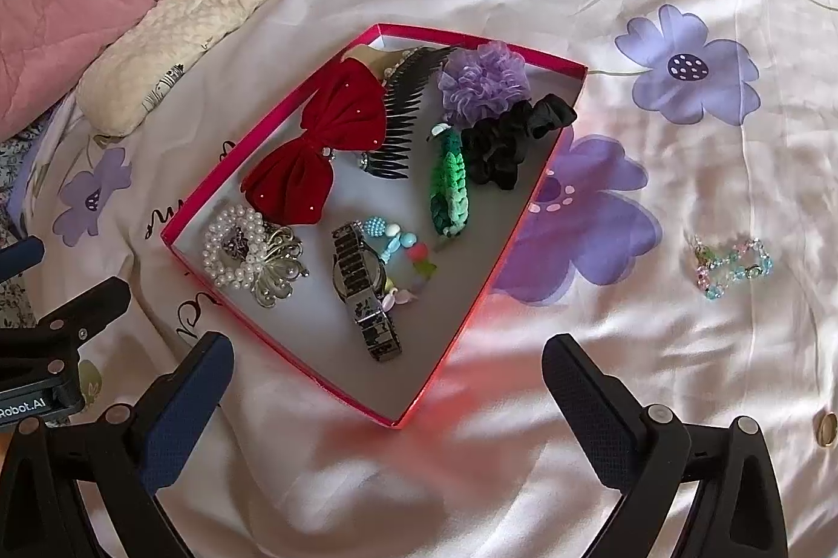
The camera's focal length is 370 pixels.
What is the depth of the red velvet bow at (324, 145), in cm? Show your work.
Actual size: about 11.9 cm
Opposite edges: (266, 218), (377, 81)
Size in pixels = sqrt((377 - 266)^2 + (218 - 81)^2) = 176 px
Depth = focal length * actual size / size in pixels = 370 * 11.9 / 176 = 25.0 cm
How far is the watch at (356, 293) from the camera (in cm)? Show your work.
Actual size: about 2.3 cm
Opposite edges: (340, 297), (382, 288)
Size in pixels = sqrt((382 - 340)^2 + (297 - 288)^2) = 43 px
Depth = focal length * actual size / size in pixels = 370 * 2.3 / 43 = 19.8 cm
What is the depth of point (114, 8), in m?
0.392
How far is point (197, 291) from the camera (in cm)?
21.3
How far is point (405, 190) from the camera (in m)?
0.243
